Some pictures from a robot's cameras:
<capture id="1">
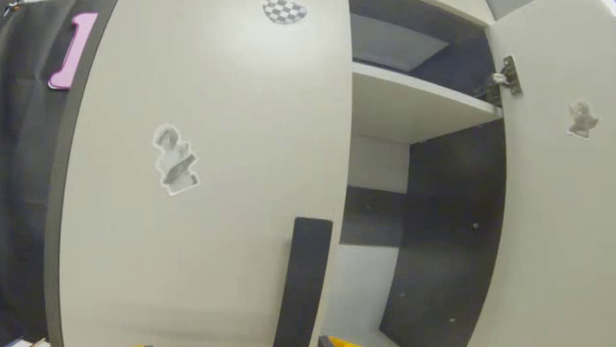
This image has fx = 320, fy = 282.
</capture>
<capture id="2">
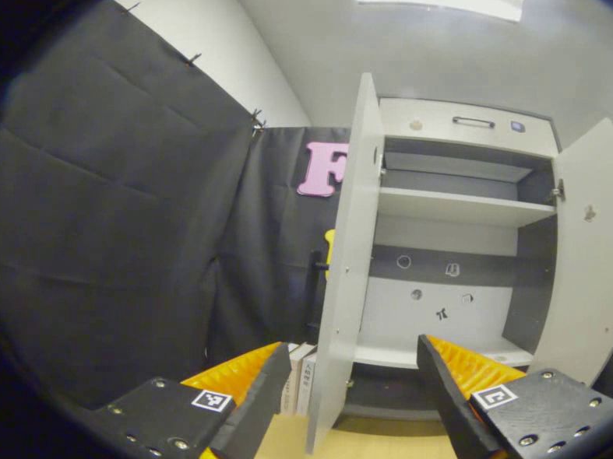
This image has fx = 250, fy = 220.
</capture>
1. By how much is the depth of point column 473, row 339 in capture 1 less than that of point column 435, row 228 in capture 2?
149 mm.
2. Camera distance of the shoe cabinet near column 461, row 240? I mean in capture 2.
About 468 mm.
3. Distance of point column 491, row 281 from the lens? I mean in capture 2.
About 428 mm.
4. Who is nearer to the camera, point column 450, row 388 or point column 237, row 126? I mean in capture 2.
Point column 450, row 388.
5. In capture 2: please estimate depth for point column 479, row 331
About 421 mm.
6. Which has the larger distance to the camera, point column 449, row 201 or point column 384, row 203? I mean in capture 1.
Point column 384, row 203.
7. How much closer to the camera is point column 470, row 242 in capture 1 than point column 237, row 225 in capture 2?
553 mm.
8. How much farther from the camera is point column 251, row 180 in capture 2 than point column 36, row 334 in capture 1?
499 mm.
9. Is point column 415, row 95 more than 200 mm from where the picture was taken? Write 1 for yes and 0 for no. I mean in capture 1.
1
